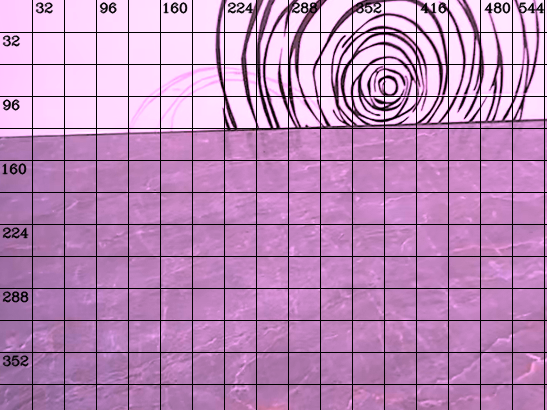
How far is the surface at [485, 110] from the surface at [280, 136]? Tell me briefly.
It comes to 217 mm.
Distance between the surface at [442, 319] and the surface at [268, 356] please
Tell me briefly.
Best guess: 104 mm.
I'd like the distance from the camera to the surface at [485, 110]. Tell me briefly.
Roughly 555 mm from the viewpoint.
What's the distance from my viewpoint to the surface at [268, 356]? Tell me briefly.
It's 314 mm away.
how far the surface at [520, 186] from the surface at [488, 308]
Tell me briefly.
About 140 mm apart.
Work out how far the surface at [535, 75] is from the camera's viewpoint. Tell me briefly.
The camera is 537 mm from the surface at [535, 75].
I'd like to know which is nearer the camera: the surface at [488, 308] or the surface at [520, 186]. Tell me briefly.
The surface at [488, 308] is nearer.
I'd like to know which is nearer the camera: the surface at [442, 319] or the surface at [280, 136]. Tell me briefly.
Going with the surface at [442, 319].
